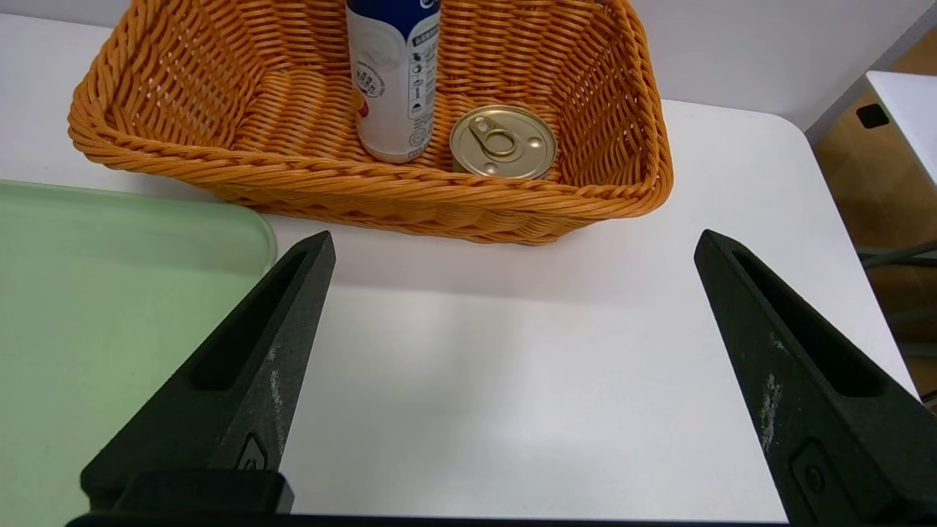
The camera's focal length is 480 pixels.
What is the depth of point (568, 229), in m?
0.292
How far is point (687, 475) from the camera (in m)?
0.261
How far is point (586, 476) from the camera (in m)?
0.254
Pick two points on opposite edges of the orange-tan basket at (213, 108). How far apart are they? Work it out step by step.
True size ≈ 29.5 cm
Edge pixels: (69, 122), (662, 122)
Size in the image = 662 − 69 = 593 px
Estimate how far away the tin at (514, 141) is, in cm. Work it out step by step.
True size ≈ 6.7 cm
Edge pixels: (449, 139), (556, 143)
Size in the image = √((556 − 449)² + (143 − 139)²) = 107 px
Depth = focal length × true size / size in the image = 480 × 6.7 / 107 = 30.1 cm
